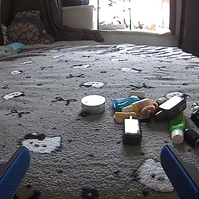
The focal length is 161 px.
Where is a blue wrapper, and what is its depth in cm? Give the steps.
Location: (123, 102)
Endpoints: (112, 105), (137, 101)
Span in pixels = sqrt((137 - 112)^2 + (105 - 101)^2) = 25 px
Physical span: about 7.5 cm
Distance = focal length * physical span / span in pixels = 161 * 7.5 / 25 = 48.3 cm
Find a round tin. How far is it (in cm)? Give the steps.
Location: (93, 104)
Endpoints: (80, 104), (105, 104)
Span in pixels = 105 - 80 = 25 px
Physical span: about 6.7 cm
Distance = focal length * physical span / span in pixels = 161 * 6.7 / 25 = 43.1 cm
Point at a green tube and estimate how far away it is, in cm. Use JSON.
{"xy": [177, 126], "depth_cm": 34.0}
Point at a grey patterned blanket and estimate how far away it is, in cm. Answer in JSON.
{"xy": [49, 116], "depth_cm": 42.6}
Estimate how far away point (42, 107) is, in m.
0.478
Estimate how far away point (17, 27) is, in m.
1.517
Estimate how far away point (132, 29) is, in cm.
192.4
